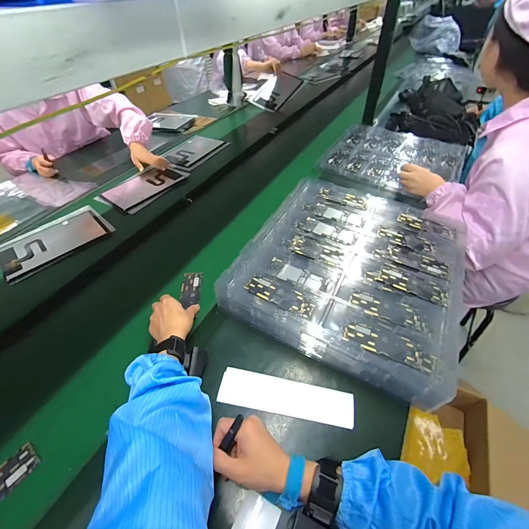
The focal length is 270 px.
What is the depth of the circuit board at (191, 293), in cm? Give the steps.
Opposite edges: (191, 273), (186, 308)
True size: about 8.1 cm
Apparent size = sqrt((191 - 186)^2 + (308 - 273)^2) = 35 px
Depth = focal length * true size / apparent size = 270 * 8.1 / 35 = 62.5 cm
